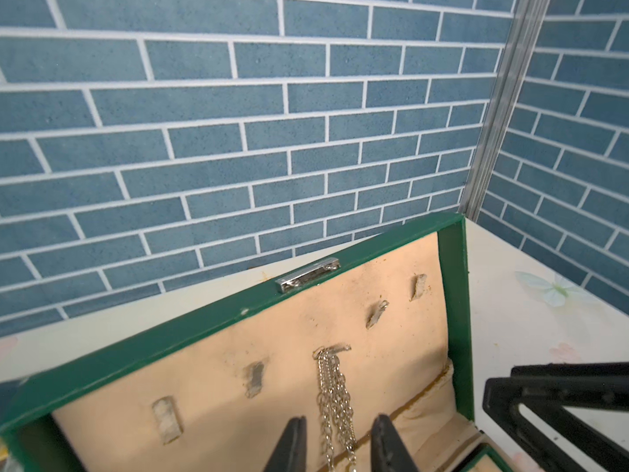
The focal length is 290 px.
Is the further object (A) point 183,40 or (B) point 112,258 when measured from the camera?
(B) point 112,258

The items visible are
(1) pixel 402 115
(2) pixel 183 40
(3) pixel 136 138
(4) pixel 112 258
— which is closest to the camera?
(2) pixel 183 40

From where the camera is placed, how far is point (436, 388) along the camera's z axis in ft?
0.630

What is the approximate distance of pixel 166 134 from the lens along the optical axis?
37.2 cm

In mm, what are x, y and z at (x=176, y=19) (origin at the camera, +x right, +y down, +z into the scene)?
(-139, -207, 328)

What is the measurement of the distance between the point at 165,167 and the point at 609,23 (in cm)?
62.4

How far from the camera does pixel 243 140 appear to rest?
1.351ft

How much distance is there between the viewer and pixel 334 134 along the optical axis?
1.505 feet

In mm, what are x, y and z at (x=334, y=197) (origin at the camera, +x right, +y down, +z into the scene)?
(36, -60, 514)

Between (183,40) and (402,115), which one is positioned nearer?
(183,40)

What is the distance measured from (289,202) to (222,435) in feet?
1.241

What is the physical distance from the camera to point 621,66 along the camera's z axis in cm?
38.5

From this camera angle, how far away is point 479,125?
572 millimetres

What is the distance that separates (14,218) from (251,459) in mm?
377

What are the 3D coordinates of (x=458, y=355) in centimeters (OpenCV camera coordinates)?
(9.9, 7.7, 18.8)

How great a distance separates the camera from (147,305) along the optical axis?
43.3 cm

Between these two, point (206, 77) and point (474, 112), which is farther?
point (474, 112)

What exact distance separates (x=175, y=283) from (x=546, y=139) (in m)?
0.656

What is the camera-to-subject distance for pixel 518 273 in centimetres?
46.5

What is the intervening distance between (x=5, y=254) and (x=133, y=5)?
28.8 centimetres

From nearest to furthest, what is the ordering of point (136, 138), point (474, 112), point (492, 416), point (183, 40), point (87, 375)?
point (87, 375)
point (492, 416)
point (183, 40)
point (136, 138)
point (474, 112)

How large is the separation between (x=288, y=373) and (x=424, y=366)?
9.8cm

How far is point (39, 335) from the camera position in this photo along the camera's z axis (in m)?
0.399
